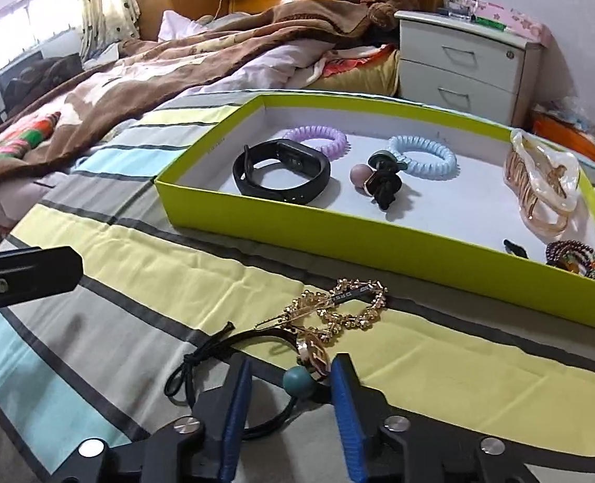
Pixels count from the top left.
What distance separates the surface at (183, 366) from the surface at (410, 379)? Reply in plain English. Straight-line distance, the surface at (183, 366) to the surface at (410, 379): 9.6 cm.
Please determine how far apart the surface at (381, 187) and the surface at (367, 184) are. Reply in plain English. A straight line from the surface at (381, 187) to the surface at (367, 184) would be 1.0 cm long.
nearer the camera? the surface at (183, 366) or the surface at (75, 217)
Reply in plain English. Depth-wise, of the surface at (183, 366) and the surface at (75, 217), the nearer is the surface at (183, 366).
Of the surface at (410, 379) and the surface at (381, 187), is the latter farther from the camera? Yes
